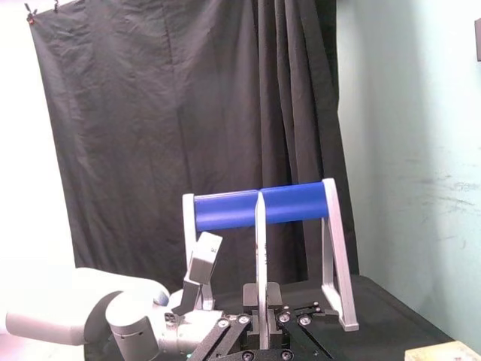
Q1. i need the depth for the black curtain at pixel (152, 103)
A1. 1321 millimeters.

